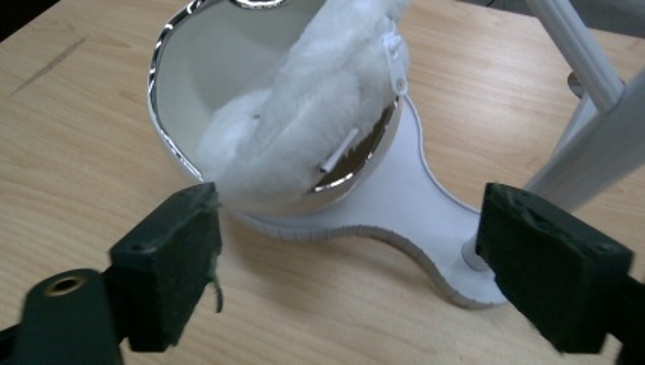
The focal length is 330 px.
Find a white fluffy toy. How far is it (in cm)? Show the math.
Location: (279, 130)
Edge pixels: (280, 66), (356, 143)
Span in the image = √((356 − 280)² + (143 − 66)²) = 108 px
Real span ≈ 4.2 cm
Depth = focal length × real span ÷ span in the image = 330 × 4.2 ÷ 108 = 12.8 cm
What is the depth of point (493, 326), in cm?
19.0
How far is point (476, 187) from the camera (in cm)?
23.7
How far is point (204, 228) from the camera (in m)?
0.081
